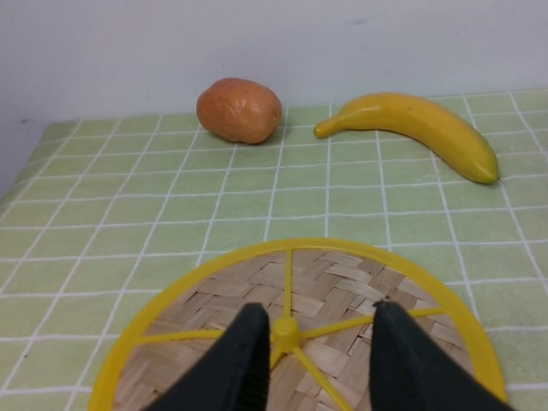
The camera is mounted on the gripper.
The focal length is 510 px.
camera range to the spot at pixel (337, 252) - 0.328 m.
the lid at (330, 285) depth from viewpoint - 0.303 m.
the spot at pixel (480, 60)/the spot at pixel (250, 204) closer to camera - The spot at pixel (250, 204).
proximity winner the spot at pixel (153, 229) vs the spot at pixel (504, 375) - The spot at pixel (504, 375).
the spot at pixel (68, 209) z distance from camera - 0.416 m.
the spot at pixel (144, 224) distance to camera - 0.389 m.
straight-line distance the lid at (330, 285) to the spot at pixel (250, 204) - 0.114 m.
